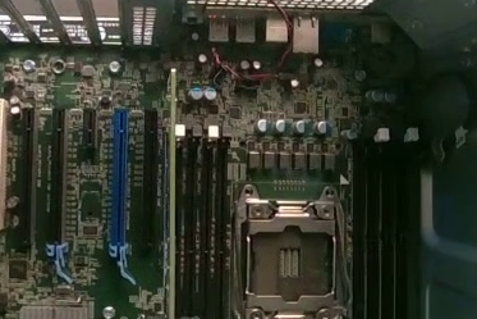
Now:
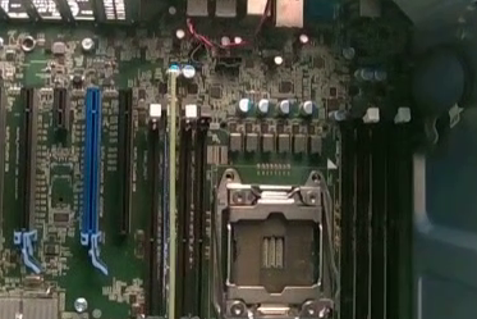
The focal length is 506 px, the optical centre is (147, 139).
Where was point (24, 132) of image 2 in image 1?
[56, 150]
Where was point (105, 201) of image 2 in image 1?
[131, 215]
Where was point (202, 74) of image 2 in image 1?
[222, 96]
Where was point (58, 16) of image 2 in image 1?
[87, 40]
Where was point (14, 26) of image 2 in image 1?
[46, 50]
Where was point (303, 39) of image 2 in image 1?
[318, 62]
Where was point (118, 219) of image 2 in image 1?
[144, 232]
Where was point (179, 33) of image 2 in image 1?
[202, 58]
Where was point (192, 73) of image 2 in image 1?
[213, 95]
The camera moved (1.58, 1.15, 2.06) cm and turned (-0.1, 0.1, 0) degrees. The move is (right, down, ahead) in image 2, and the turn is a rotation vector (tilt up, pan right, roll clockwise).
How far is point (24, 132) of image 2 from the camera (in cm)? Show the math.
Same point in image 1: (56, 150)
Lens distortion: small
Corrected for the turn = (56, 150) rotated by (0.1, -0.1, 0) degrees = (55, 149)
Shift in x = 55 - 24 = 31 px
Pixels from centre = 55 - 147 = -92 px
Depth = (focal length * move right - pixels from centre * move ahead) / shift = (506 * 1.58 - (-92) * 2.06) / 31 = (799.48 - (-189.52)) / 31 = 989 / 31 = 31.9 cm
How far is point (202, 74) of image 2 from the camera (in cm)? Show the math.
Same point in image 1: (222, 96)
Lens distortion: small
Corrected for the turn = (222, 96) rotated by (0.1, -0.1, 0) degrees = (221, 95)
Shift in y = 95 - 74 = 21 px
Pixels from centre = 95 - 139 = -44 px
Depth = (focal length * move down - pixels from centre * move ahead) / shift = (506 * 1.15 - (-44) * 2.06) / 21 = (581.9 - (-90.64)) / 21 = 672.54 / 21 = 32.0 cm
